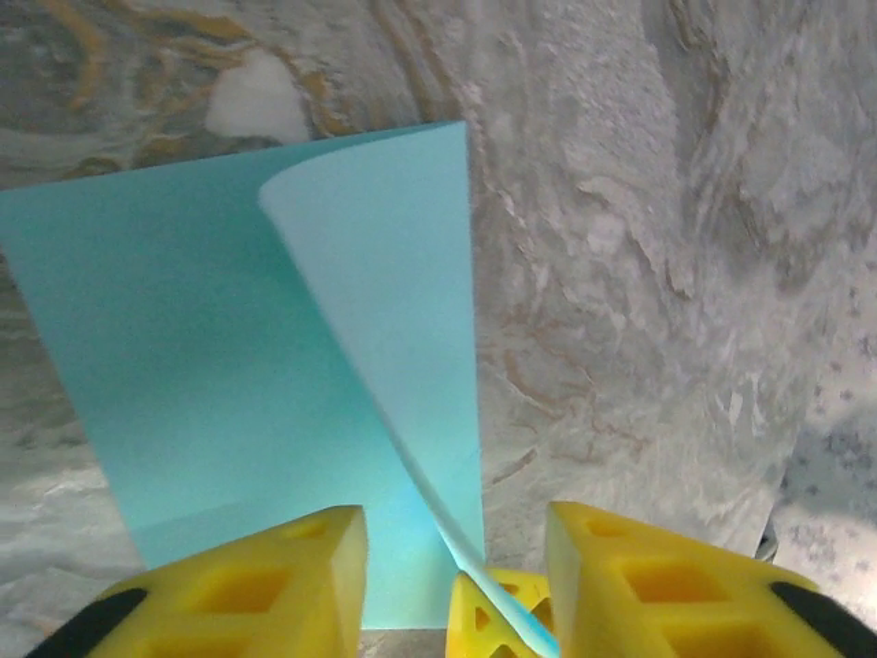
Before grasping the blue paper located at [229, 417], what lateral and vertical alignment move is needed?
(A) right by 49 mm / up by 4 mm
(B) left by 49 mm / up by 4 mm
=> (B) left by 49 mm / up by 4 mm
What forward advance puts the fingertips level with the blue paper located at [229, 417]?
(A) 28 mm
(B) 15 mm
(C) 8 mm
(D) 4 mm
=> (A) 28 mm
